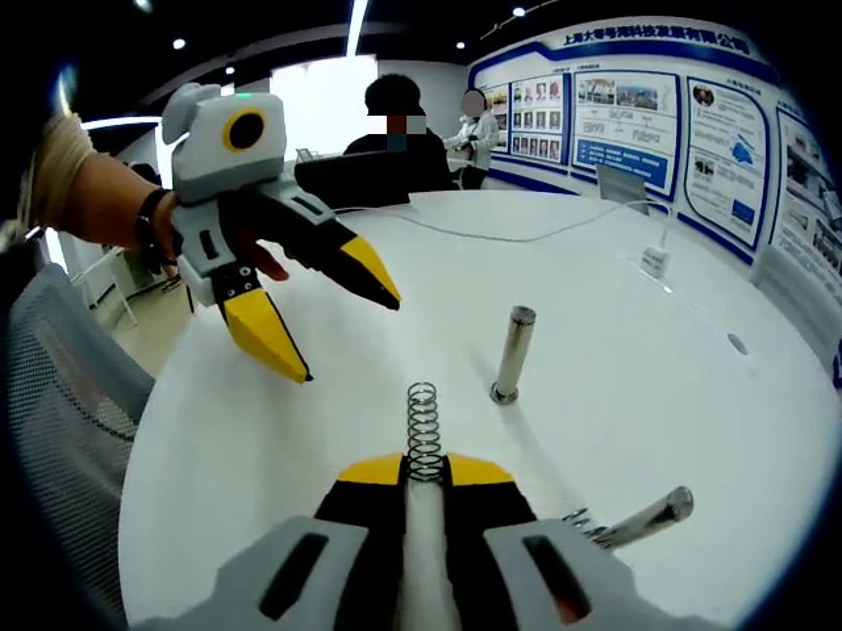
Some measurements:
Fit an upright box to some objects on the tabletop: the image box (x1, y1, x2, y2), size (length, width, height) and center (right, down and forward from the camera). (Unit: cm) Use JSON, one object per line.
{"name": "silver metal cylinder", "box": [491, 305, 535, 405], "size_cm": [1.1, 1.1, 5.8], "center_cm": [4.6, 2.3, 13.2]}

